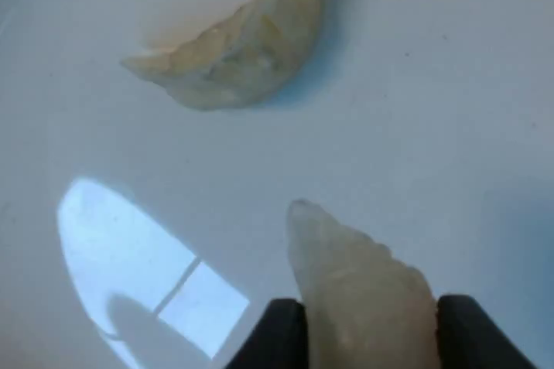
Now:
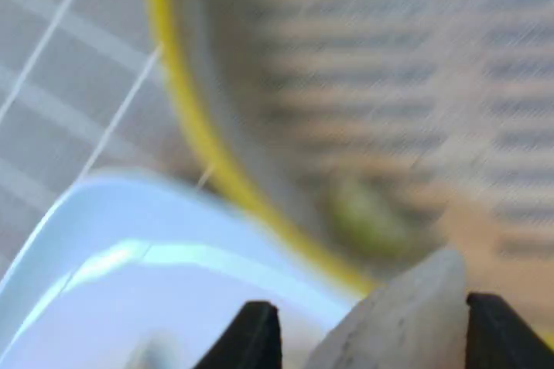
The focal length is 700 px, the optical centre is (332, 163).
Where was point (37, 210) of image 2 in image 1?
out of view
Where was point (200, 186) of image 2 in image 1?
out of view
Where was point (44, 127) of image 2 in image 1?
out of view
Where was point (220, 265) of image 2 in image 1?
out of view
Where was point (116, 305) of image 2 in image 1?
out of view
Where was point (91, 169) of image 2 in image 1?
out of view
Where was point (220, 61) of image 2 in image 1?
out of view
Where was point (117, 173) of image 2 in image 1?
out of view
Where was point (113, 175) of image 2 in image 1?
out of view
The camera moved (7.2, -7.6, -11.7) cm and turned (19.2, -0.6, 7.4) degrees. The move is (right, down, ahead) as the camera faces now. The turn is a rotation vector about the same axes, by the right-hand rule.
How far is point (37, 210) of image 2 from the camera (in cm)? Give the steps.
Same point in image 1: out of view, so can't triangulate
Depth by eye ≈ 31.5 cm
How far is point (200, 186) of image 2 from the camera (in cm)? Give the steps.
Same point in image 1: out of view, so can't triangulate
Depth by eye ≈ 30.3 cm
